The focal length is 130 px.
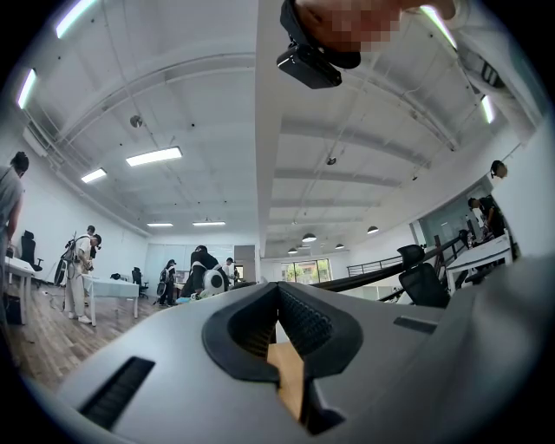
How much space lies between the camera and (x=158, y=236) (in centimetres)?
503.3

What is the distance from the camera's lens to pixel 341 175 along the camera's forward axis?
153.07 inches

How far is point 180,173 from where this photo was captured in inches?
124.85

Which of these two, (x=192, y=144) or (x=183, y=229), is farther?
(x=183, y=229)

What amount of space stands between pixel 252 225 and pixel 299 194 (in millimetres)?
2631

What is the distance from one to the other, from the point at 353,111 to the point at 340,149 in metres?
1.01

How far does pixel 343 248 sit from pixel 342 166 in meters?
5.42

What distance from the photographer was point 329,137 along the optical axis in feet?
8.09

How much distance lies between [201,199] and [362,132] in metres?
5.41

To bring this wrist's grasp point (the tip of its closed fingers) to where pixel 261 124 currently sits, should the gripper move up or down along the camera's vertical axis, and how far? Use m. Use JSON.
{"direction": "up", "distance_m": 0.812}

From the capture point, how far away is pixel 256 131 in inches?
37.37

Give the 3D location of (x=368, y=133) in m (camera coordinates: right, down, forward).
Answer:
(2.175, -2.054, 2.407)

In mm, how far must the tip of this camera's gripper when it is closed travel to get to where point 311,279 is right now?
7428

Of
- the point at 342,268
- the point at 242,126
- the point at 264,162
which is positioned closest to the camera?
the point at 264,162

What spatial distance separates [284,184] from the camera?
413.5 centimetres

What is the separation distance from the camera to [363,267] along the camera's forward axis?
20.220ft

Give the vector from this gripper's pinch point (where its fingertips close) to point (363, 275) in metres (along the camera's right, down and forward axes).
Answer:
(0.643, 0.364, 0.733)

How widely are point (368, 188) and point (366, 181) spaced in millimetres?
709

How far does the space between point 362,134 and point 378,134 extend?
0.48 meters

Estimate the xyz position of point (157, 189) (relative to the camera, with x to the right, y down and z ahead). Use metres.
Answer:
(-4.158, -1.065, 3.542)

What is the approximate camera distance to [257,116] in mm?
834

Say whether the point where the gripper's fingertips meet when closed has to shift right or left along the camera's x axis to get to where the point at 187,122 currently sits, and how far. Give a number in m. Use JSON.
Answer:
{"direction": "left", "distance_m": 1.785}

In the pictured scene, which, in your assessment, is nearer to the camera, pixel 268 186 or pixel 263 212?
pixel 268 186

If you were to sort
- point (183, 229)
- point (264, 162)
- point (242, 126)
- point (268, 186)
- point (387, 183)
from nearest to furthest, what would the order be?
point (264, 162)
point (268, 186)
point (242, 126)
point (387, 183)
point (183, 229)

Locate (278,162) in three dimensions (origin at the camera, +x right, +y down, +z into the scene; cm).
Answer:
(3.6, -155.4, 335.9)

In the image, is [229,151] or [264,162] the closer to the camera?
[264,162]

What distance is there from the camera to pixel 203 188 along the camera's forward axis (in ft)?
12.83
